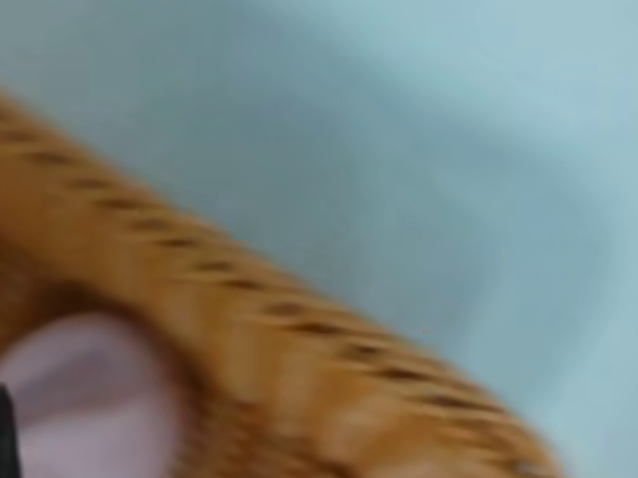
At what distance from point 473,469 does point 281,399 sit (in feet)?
0.25

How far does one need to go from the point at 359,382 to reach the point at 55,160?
107 millimetres

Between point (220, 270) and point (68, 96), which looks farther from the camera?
point (68, 96)

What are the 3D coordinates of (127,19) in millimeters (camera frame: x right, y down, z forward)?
(-73, -84, 345)

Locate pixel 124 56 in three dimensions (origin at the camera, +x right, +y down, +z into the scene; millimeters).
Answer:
(-74, -70, 343)

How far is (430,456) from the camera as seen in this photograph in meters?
0.27

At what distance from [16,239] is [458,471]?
0.565 ft

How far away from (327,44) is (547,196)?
0.333 feet

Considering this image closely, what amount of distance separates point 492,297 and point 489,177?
1.77 inches

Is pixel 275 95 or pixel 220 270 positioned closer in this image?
pixel 220 270

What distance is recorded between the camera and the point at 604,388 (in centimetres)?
33.1

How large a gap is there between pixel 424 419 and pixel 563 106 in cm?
14.6

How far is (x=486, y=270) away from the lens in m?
0.34

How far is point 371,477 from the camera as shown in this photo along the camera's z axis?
316 millimetres

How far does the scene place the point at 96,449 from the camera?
291 millimetres

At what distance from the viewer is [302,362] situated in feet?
0.89

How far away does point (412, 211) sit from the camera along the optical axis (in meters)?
0.34

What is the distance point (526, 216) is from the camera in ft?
1.10

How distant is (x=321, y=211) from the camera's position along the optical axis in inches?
13.29

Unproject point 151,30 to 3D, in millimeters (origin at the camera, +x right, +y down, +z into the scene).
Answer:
(-64, -80, 344)

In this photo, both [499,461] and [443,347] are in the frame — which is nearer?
[499,461]
